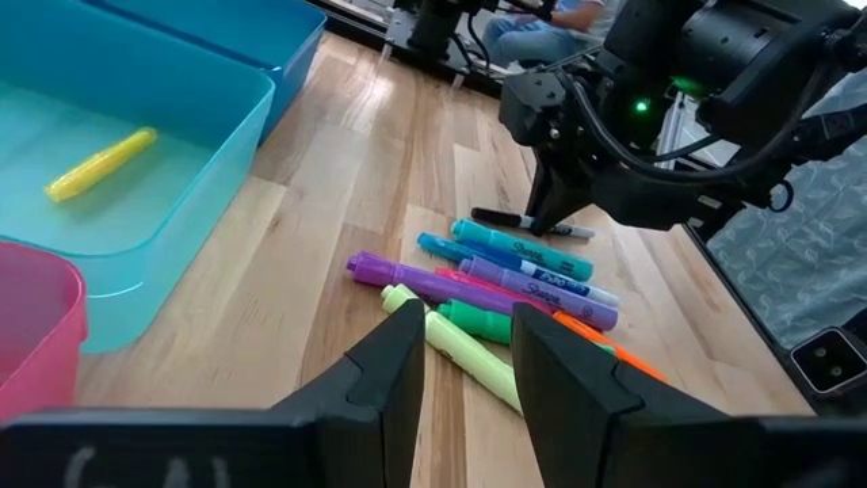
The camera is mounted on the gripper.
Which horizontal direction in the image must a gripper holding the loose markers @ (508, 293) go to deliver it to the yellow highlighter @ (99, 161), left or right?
Left

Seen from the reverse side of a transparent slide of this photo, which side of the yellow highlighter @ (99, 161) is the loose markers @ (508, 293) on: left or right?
Left

